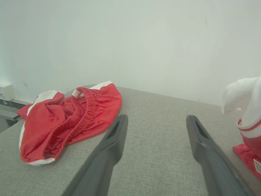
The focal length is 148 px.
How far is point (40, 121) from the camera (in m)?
0.27
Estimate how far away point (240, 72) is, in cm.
58.1
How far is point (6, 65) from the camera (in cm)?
75.1
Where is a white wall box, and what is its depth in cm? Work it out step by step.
Location: (3, 90)
Edges: (0, 81), (7, 100)
Size in the image = √((7 - 0)² + (100 - 81)²) = 20 px
Actual size ≈ 10.9 cm
Distance = focal length × actual size / size in the image = 148 × 10.9 / 20 = 80.7 cm
